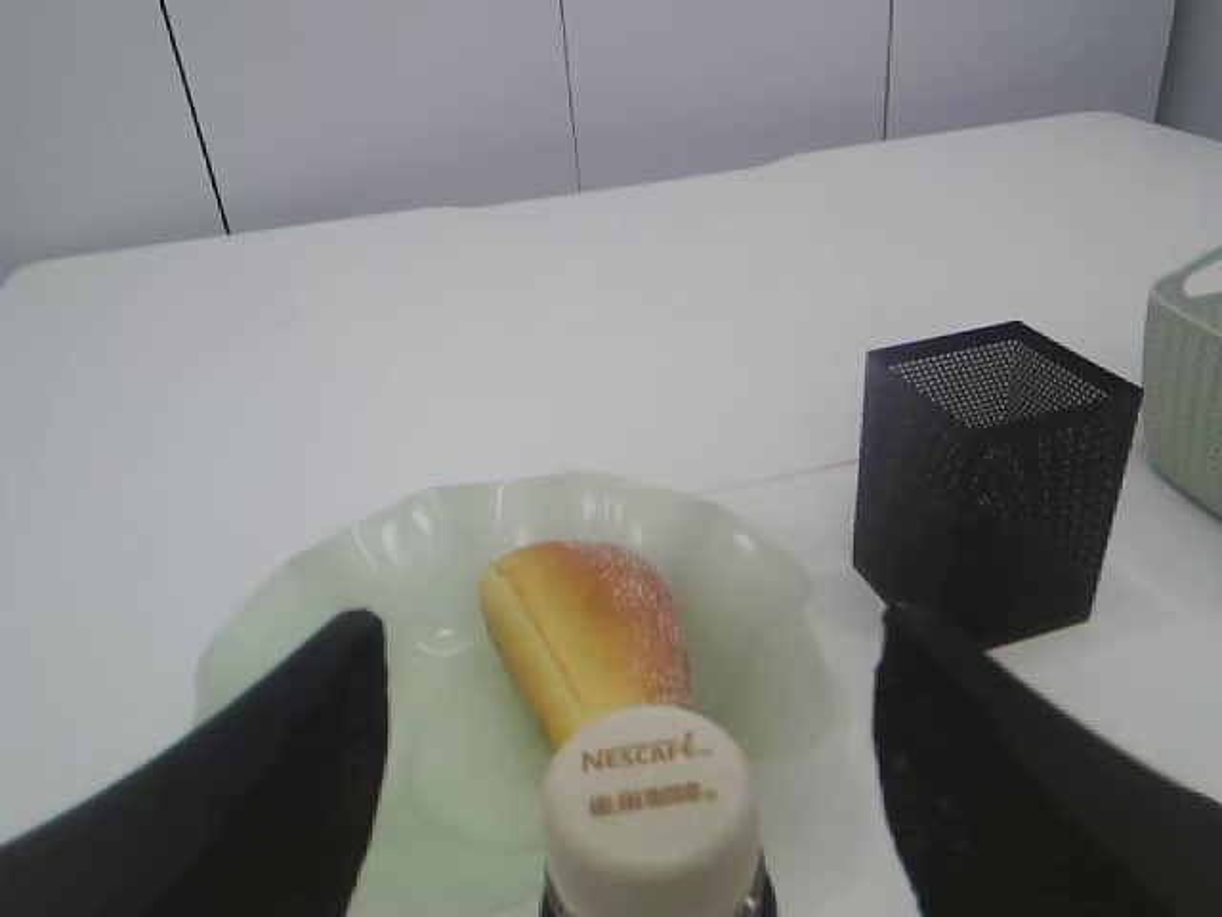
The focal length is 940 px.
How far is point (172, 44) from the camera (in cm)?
92.8
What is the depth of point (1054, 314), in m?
0.651
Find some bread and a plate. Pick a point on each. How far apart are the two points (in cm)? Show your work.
Bread: at (579, 616), depth ~ 32.8 cm
Plate: at (455, 849), depth ~ 31.6 cm
Difference across the image ~ 8.6 cm
Depth difference = 32.8 - 31.6 = 1.2 cm
Total distance = sqrt(difference across the image**2 + depth difference**2) = sqrt(8.6**2 + 1.2**2) = 8.7 cm
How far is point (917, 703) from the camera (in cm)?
10.3
